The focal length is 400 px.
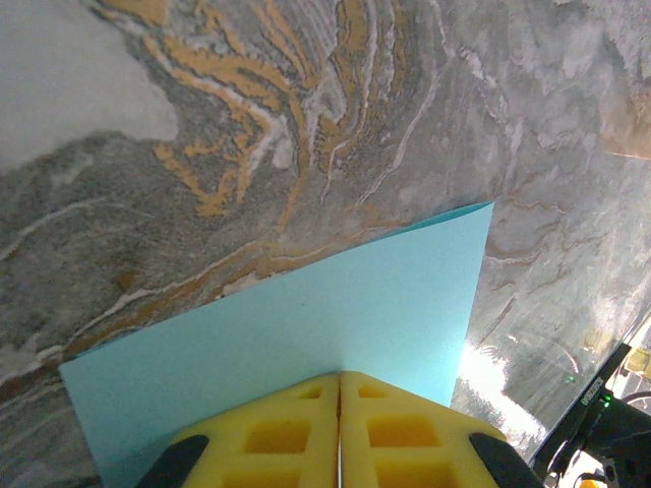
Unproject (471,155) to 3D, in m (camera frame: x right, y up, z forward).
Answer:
(0.034, 0.022, 0.096)

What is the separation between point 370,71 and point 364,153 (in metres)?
0.01

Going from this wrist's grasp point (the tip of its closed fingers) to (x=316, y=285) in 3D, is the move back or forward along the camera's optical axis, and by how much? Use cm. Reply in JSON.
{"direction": "back", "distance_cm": 1.7}

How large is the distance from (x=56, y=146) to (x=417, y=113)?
6.1 cm

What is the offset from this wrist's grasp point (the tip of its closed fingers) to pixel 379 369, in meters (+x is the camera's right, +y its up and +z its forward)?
(0.011, 0.003, 0.009)

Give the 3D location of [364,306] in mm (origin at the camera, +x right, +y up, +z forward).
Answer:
(7, -14, 88)

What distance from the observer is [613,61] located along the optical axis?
0.443 feet

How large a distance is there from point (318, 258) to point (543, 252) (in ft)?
0.39

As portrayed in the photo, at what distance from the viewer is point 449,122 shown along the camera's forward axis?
8.6cm

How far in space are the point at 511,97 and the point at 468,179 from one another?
0.02 m

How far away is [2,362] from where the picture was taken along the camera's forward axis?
1.80 inches

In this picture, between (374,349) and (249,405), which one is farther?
(374,349)

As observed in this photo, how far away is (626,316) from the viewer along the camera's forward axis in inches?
14.90

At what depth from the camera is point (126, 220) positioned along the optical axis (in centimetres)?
4.9

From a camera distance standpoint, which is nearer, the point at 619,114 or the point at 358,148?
the point at 358,148

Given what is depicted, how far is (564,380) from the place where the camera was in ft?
0.93

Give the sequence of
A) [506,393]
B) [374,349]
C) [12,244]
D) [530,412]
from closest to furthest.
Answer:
1. [12,244]
2. [374,349]
3. [506,393]
4. [530,412]

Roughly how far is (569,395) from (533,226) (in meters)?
0.26

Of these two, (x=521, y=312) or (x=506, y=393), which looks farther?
(x=506, y=393)

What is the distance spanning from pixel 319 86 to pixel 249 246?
0.03m

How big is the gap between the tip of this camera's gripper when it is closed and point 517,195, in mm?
80

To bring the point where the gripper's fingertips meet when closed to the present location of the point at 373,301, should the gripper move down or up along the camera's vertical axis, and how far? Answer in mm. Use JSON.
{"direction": "up", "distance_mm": 22}

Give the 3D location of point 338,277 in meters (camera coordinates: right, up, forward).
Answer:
(0.002, -0.006, 0.079)

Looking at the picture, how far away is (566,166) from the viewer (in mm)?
140

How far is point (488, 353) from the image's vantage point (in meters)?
0.16

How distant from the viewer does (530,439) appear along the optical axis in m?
0.28

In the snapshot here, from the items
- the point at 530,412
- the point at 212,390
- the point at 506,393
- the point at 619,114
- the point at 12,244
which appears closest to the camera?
the point at 12,244
